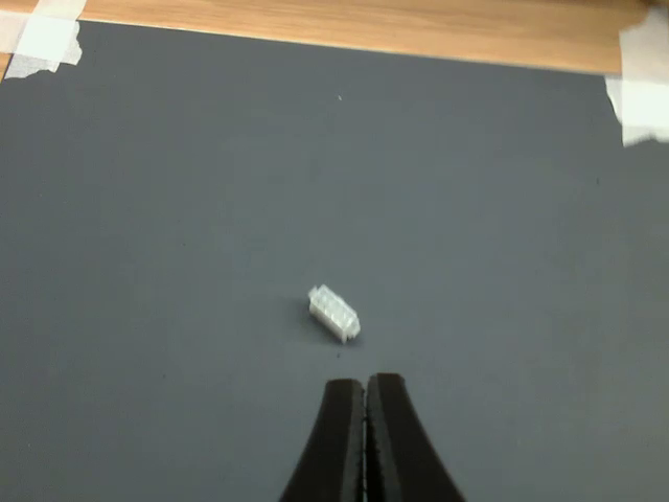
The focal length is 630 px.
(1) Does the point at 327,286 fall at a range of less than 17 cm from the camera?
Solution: no
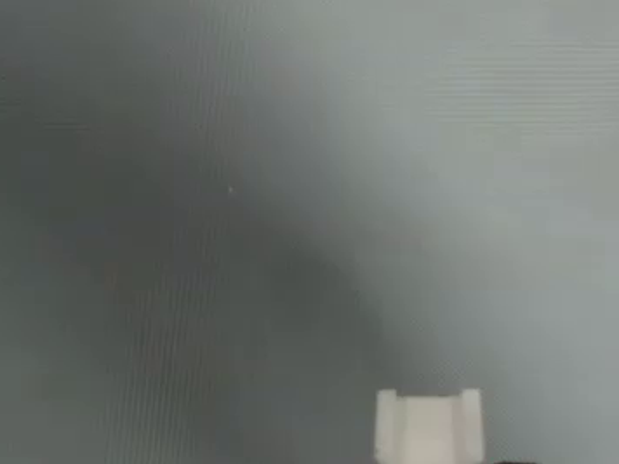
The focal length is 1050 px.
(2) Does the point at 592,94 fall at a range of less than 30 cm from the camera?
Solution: yes
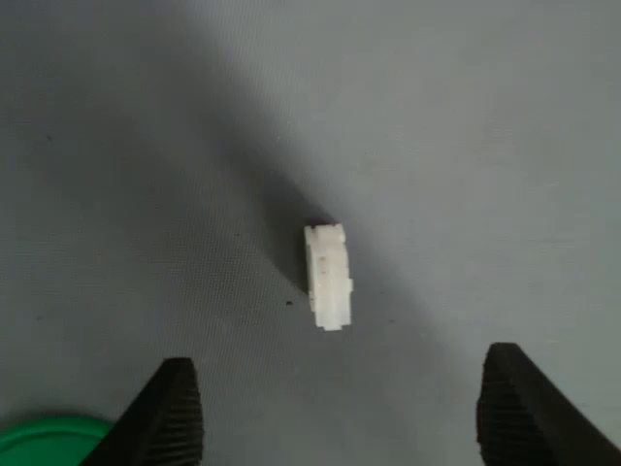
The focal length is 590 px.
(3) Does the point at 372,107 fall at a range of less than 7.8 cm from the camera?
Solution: no
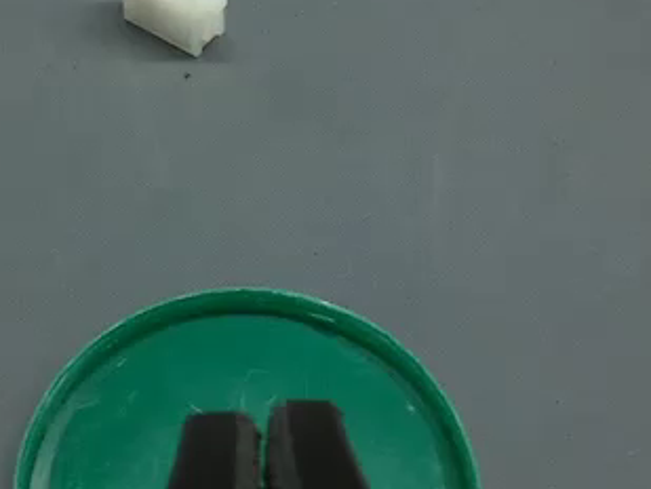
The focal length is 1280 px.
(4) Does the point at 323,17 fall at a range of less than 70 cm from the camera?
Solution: yes
